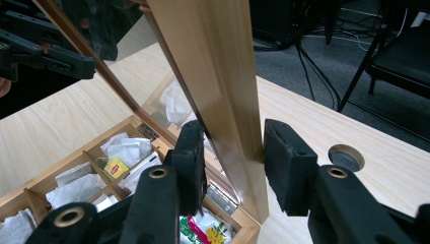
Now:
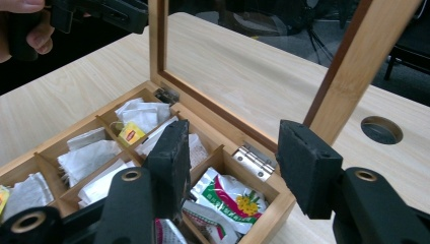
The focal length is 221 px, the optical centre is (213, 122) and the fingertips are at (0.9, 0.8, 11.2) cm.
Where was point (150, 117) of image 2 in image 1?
[133, 152]
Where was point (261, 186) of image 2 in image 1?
[228, 219]
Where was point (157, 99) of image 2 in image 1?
[140, 134]
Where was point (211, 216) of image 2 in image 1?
out of view
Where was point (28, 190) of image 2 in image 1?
[17, 226]
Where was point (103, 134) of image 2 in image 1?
[90, 168]
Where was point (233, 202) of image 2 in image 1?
[203, 234]
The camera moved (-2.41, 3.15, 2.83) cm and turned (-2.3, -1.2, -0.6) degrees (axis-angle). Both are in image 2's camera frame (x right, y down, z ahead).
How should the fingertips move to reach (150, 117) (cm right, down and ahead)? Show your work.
In image 1: (133, 152)
Lens distortion: small
Corrected for the turn = (133, 152) rotated by (2.3, 1.2, 0.6) degrees = (138, 142)
Shift in y = 142 - 117 = 25 px
Pixels from centre = 142 - 122 = 20 px
Depth = (focal length · move down - pixels from centre · move ahead) / shift = (221 · 3.15 - 20 · 2.83) / 25 = (696.15 - 56.6) / 25 = 639.55 / 25 = 25.6 cm
Right of the camera = (x - centre x) · depth / focal length = (150 - 213) · 25.6 / 221 = -7.3 cm
Down from the camera = (y - centre y) · depth / focal length = (117 - 122) · 25.6 / 221 = -0.6 cm
Offset = (right, down, depth) - fingertips = (-7.3, -0.6, 25.6) - (0.9, 0.8, 11.2) = (-8.2, -1.4, 14.4) cm
Between the fingers? no
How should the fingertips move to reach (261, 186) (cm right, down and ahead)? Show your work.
In image 1: (228, 219)
Lens distortion: small
Corrected for the turn = (228, 219) rotated by (2.3, 1.2, 0.6) degrees = (231, 209)
Shift in x = 231 - 261 = -30 px
Pixels from centre = 231 - 213 = 18 px
Depth = (focal length · move right - pixels from centre · move ahead) / shift = (221 · (-2.41) - 18 · 2.83) / (-30) = (-532.61 - 50.94) / (-30) = -583.55 / (-30) = 19.5 cm
Right of the camera = (x - centre x) · depth / focal length = (261 - 213) · 19.5 / 221 = 4.2 cm
Down from the camera = (y - centre y) · depth / focal length = (186 - 122) · 19.5 / 221 = 5.6 cm
Offset = (right, down, depth) - fingertips = (4.2, 5.6, 19.5) - (0.9, 0.8, 11.2) = (3.3, 4.8, 8.3) cm
Between the fingers? no
